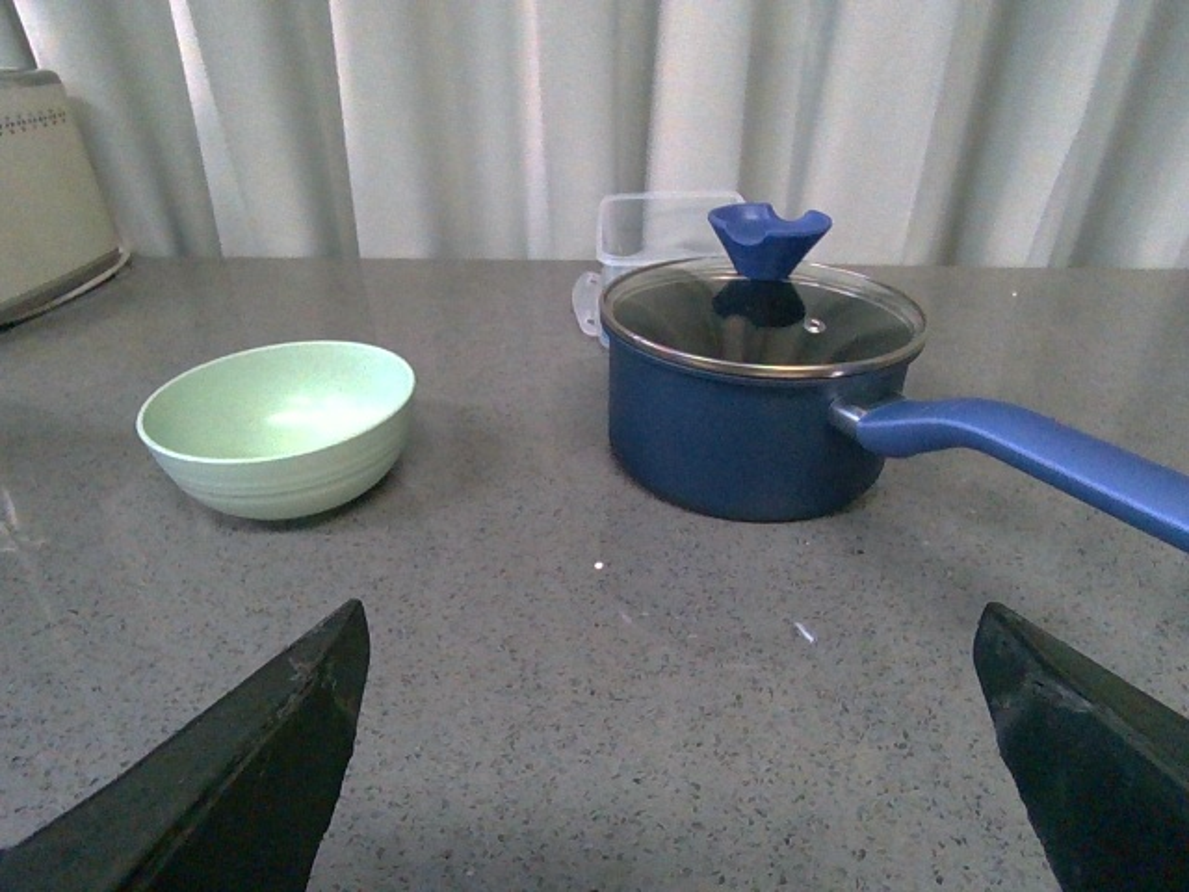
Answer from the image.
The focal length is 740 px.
Does a 0.2 meters opening suffice to grasp the green bowl across its width?
=> Yes
Say which is more distant from the camera: the green bowl or the long blue handle located at (1145, 493).
=> The green bowl
